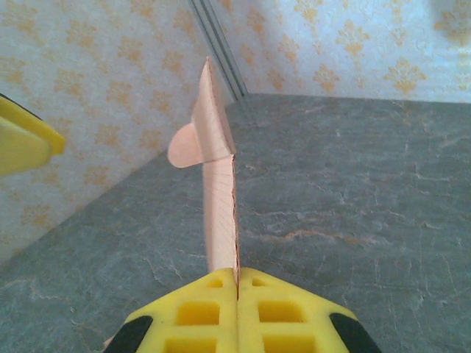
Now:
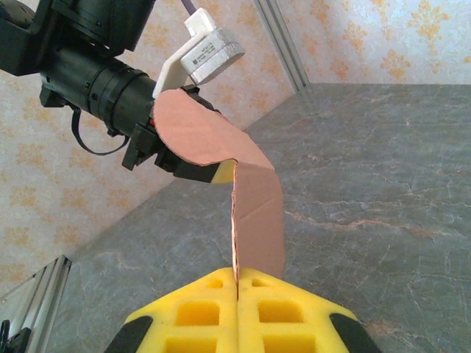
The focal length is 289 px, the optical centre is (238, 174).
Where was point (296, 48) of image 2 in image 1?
[234, 58]
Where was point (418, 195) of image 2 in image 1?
[349, 204]
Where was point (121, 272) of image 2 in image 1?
[35, 303]
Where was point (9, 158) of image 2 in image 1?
out of view
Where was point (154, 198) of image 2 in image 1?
[81, 213]
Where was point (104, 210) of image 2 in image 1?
[18, 230]
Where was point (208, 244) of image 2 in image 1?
[140, 264]
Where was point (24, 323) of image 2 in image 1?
out of view
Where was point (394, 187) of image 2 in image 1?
[328, 196]
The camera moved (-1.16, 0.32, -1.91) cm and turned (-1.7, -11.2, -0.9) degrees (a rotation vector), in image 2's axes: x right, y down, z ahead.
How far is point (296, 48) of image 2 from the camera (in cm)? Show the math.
Match in image 1: (234, 58)
Lens distortion: small
Corrected for the turn = (234, 58) rotated by (1.7, 11.2, 0.9) degrees = (293, 46)
Disparity in x = 293 - 296 = -3 px, too small to triangulate
Depth by eye ≈ 70.5 cm
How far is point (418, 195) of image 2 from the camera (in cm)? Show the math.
Match in image 1: (349, 204)
Lens distortion: small
Corrected for the turn = (349, 204) rotated by (1.7, 11.2, 0.9) degrees = (419, 200)
Disparity in y = 200 - 195 = 5 px, too small to triangulate
Depth by eye ≈ 29.7 cm
